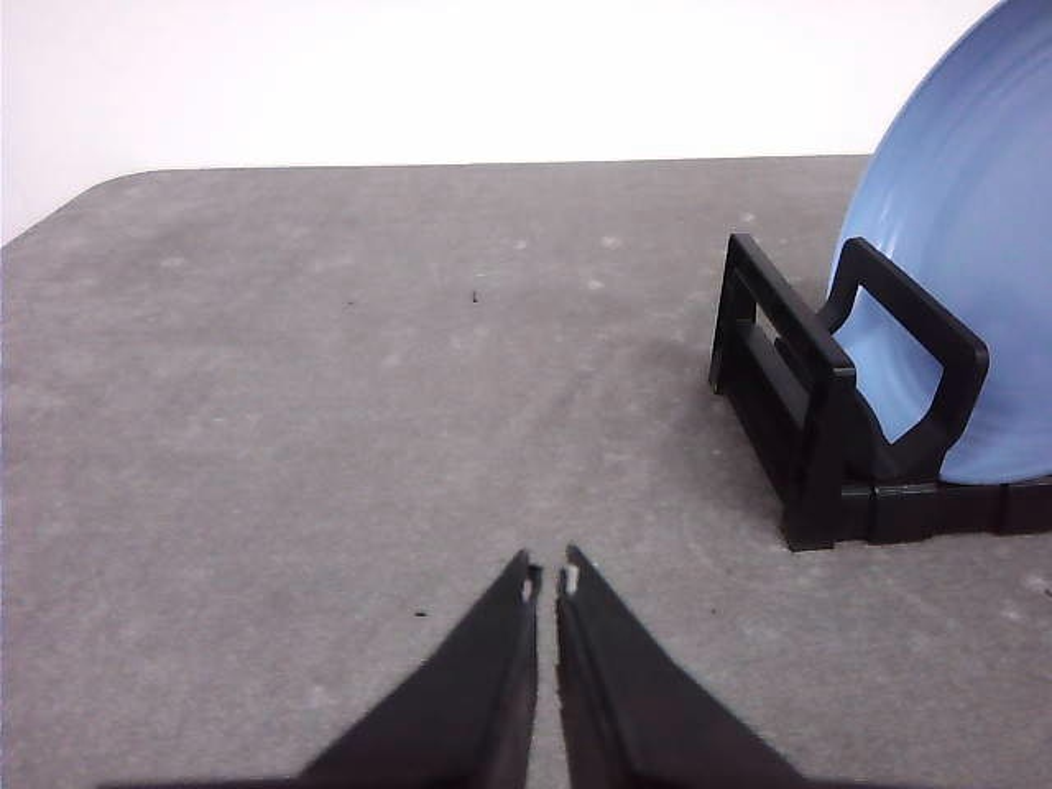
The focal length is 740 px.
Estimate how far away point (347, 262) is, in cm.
51.3
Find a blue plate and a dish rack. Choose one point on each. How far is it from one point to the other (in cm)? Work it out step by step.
Blue plate: at (950, 201), depth ≈ 34.0 cm
Dish rack: at (848, 484), depth ≈ 27.9 cm
Gap across the image ≈ 14.0 cm
Depth gap = 34.0 - 27.9 = 6.1 cm
Total distance = √(gap across the image² + depth gap²) = √(14.0² + 6.1²) = 15.3 cm
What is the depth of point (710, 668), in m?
0.239
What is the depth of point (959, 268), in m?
0.330
